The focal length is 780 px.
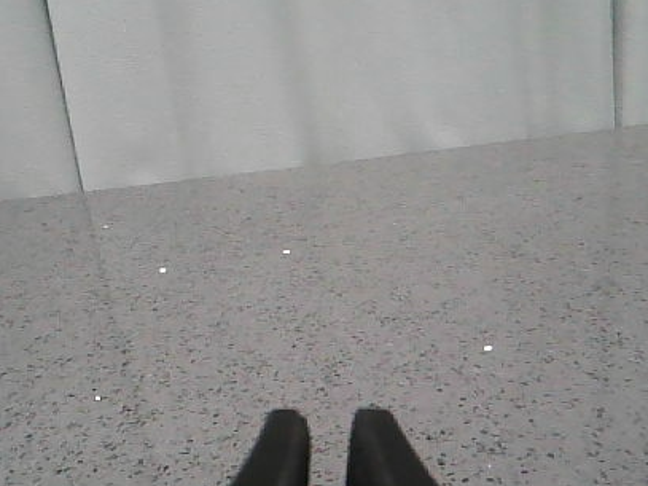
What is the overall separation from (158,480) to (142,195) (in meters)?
0.369

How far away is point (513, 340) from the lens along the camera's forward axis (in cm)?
33.7

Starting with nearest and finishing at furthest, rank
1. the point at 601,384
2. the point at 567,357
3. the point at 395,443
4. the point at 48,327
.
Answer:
the point at 395,443 → the point at 601,384 → the point at 567,357 → the point at 48,327

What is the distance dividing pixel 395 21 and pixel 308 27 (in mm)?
70

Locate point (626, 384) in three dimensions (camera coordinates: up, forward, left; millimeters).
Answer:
(-54, 298, -114)

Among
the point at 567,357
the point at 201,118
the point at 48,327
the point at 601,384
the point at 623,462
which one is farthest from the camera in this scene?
the point at 201,118

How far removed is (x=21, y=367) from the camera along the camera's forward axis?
1.201 feet

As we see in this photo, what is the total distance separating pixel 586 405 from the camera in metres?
0.287

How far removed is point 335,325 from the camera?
1.210 feet

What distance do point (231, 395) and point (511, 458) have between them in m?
0.116

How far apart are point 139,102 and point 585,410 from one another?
17.28 inches

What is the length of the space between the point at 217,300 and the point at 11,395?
11.0cm

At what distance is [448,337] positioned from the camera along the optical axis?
347 mm

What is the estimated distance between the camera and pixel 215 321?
38.8cm

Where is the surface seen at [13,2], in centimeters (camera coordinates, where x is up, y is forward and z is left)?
(17.7, 58.4, 22.9)

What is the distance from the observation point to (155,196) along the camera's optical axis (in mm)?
605

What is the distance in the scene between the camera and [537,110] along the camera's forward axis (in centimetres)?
65.3

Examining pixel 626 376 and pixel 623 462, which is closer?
pixel 623 462

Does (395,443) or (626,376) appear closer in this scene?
(395,443)

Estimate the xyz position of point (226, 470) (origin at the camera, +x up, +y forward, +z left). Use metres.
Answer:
(-0.080, 0.275, 0.034)

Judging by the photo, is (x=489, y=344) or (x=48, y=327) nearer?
(x=489, y=344)

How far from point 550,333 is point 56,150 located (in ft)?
1.433

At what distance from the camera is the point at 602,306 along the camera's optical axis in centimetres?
35.8
